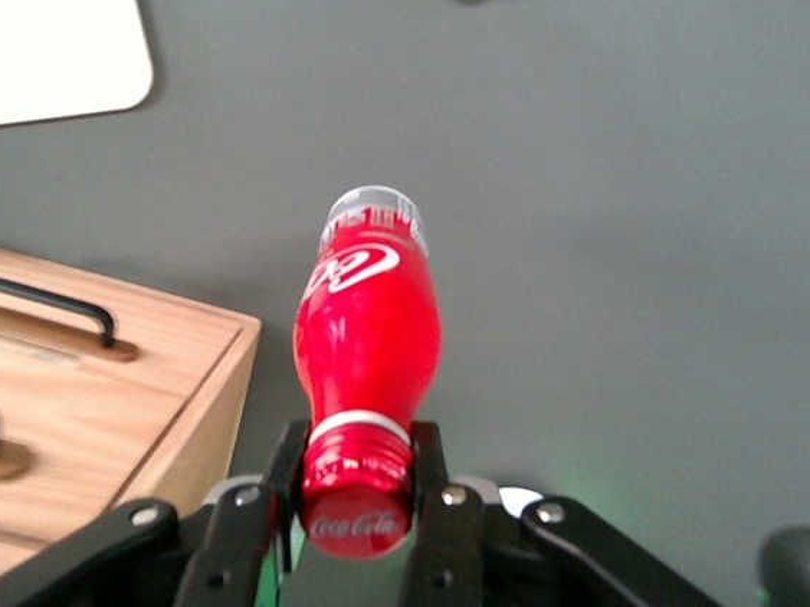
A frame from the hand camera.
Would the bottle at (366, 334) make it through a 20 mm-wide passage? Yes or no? no
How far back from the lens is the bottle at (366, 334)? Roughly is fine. approx. 0.16 m
